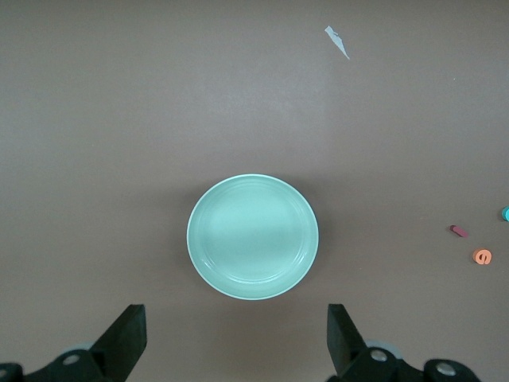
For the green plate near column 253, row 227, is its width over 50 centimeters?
No.
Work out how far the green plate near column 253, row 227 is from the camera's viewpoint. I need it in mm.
Roughly 481 millimeters.
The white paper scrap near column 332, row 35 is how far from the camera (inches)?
It's roughly 17.3 inches from the lens.
